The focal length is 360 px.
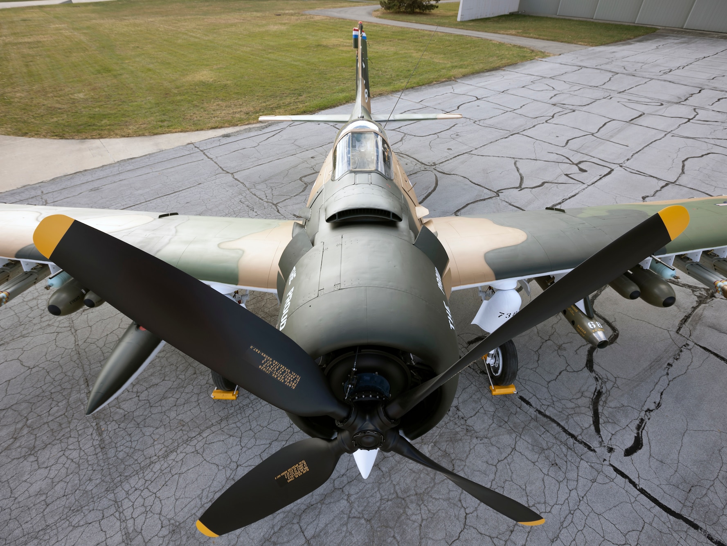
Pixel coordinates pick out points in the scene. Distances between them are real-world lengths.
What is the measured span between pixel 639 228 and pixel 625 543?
2975 millimetres

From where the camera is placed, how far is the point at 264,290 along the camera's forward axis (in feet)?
13.6

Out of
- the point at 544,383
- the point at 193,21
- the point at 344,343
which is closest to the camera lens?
the point at 344,343

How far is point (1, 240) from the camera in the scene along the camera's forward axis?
168 inches

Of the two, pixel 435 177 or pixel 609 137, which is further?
pixel 609 137

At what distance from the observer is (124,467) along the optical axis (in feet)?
12.5

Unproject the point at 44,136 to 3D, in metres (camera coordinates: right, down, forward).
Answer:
(-10.25, -4.39, 11.52)

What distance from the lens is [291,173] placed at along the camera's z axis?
9210 mm

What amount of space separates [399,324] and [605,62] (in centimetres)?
2125

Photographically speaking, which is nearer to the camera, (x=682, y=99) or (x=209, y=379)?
(x=209, y=379)

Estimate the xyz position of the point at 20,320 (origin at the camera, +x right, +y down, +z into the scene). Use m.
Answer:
(-5.24, 0.72, 5.47)

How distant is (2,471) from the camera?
12.4 ft

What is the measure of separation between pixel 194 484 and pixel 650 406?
17.0ft

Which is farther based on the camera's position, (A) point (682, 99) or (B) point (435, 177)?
(A) point (682, 99)

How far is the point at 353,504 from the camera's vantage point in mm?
3528

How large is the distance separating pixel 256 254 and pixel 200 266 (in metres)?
0.66

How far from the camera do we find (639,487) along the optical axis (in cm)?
355

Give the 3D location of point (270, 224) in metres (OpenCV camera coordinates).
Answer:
(-1.29, -0.67, 4.95)

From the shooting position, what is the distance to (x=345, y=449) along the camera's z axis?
2642mm

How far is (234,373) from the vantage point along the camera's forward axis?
7.60 ft

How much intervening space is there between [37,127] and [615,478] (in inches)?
682

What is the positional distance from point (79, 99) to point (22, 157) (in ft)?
18.5

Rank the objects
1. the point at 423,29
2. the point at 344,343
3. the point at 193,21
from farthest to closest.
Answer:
the point at 193,21 → the point at 423,29 → the point at 344,343
